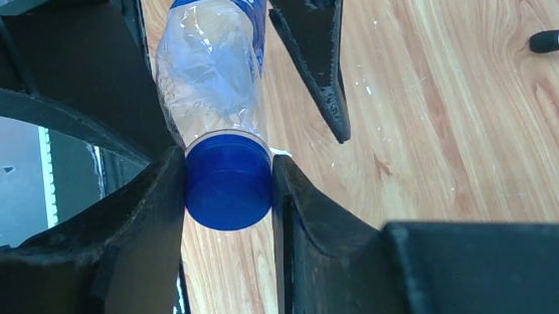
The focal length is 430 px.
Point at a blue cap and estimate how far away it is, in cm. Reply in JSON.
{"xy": [227, 161], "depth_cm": 13.5}
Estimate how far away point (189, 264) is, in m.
0.409
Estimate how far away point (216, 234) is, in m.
0.411
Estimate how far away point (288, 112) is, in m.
0.425
